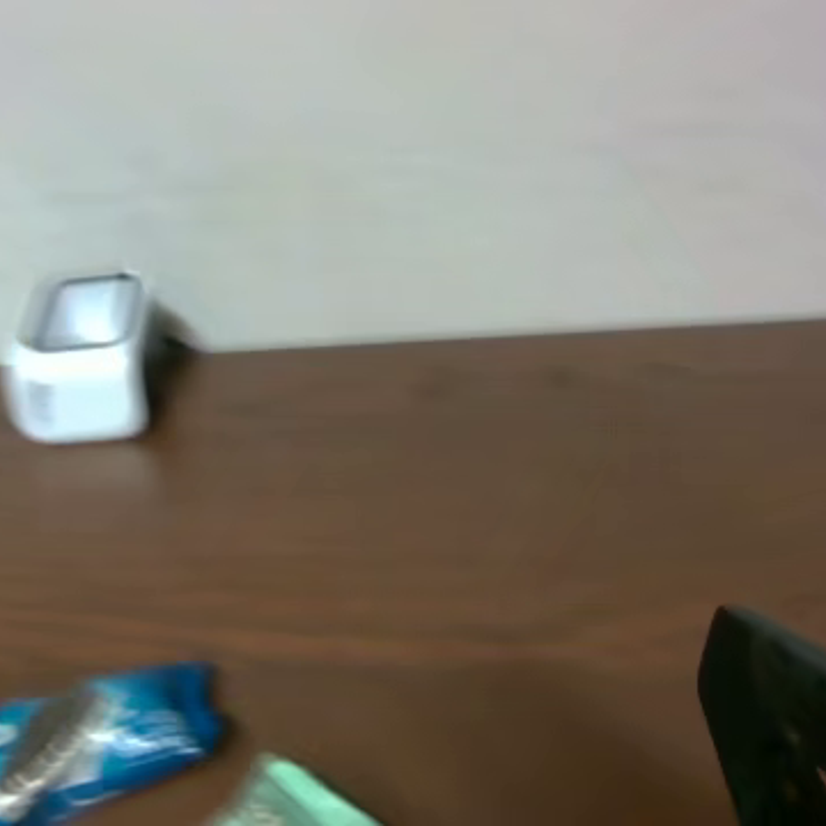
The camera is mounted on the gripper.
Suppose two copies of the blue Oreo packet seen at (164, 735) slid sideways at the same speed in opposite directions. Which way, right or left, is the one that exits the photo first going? Left.
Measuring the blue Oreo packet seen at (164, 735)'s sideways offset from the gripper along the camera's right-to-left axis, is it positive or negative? Positive.
